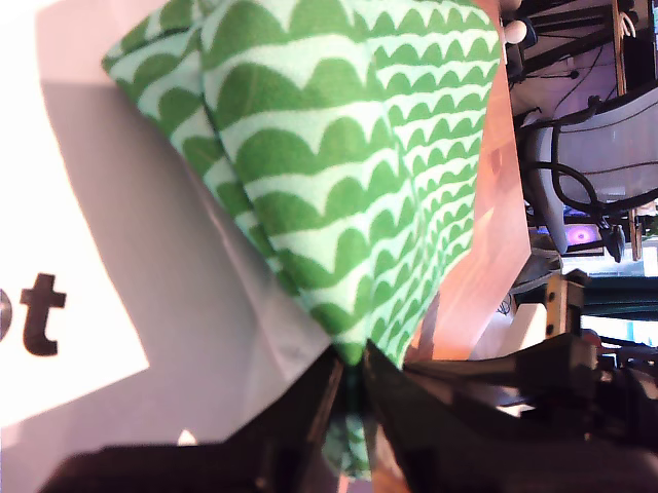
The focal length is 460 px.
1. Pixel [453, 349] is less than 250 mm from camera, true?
Nope.
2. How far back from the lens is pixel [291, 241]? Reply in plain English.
Pixel [291, 241] is at a depth of 112 mm.
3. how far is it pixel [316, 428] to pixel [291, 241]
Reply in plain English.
The segment joining pixel [316, 428] and pixel [291, 241] has a length of 45 mm.
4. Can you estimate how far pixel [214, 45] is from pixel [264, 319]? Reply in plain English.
As the crow flies, pixel [264, 319] to pixel [214, 45] is 100 mm.
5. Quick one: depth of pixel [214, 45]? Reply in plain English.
The camera depth at pixel [214, 45] is 101 mm.
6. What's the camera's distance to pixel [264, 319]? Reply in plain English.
Seen from the camera, pixel [264, 319] lies at a depth of 173 mm.
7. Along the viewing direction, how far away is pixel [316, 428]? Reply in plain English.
From the lens, pixel [316, 428] is about 85 mm away.
